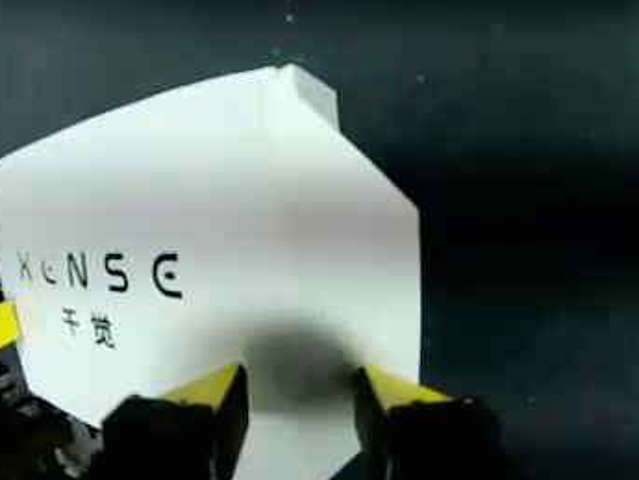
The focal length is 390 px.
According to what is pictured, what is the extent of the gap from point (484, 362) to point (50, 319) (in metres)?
0.208

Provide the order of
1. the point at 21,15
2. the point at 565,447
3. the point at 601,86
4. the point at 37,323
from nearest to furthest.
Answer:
the point at 601,86
the point at 565,447
the point at 37,323
the point at 21,15

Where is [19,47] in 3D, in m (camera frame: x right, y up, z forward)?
(-0.234, 0.148, 0.208)

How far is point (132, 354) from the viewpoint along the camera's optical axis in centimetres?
13.3

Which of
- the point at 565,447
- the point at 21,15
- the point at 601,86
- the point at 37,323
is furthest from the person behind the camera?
the point at 21,15

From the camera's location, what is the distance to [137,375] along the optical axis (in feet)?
0.441

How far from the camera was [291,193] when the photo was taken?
0.368 ft

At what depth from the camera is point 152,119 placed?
120 mm

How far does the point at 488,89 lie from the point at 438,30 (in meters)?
0.028

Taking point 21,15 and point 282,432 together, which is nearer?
point 282,432

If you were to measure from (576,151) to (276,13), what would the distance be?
12.6 cm

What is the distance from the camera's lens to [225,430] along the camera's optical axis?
8.1 cm

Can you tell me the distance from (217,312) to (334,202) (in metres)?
0.048

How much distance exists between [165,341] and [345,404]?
64mm

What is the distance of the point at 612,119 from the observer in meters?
0.103

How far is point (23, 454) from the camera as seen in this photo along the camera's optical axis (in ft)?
4.416

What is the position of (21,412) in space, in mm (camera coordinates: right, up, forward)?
(-1622, -997, 1524)

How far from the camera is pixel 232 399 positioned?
93 mm

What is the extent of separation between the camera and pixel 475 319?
0.438ft

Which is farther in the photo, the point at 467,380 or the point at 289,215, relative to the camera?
the point at 467,380

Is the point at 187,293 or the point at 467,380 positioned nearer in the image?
the point at 187,293

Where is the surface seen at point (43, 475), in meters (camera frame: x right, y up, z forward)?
(-1.608, -1.457, 1.565)

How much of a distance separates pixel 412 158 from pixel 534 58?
0.059 m
